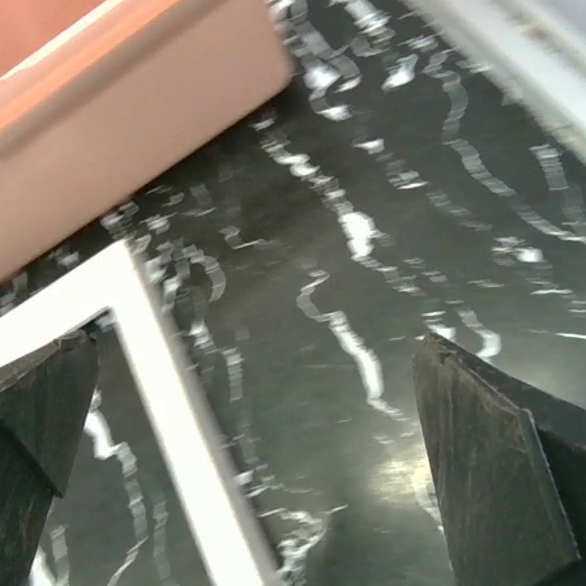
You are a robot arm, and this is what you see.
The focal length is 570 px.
Quick sanity check: is the white strip at (105, 286) closer than 500 mm to the end effector tips? yes
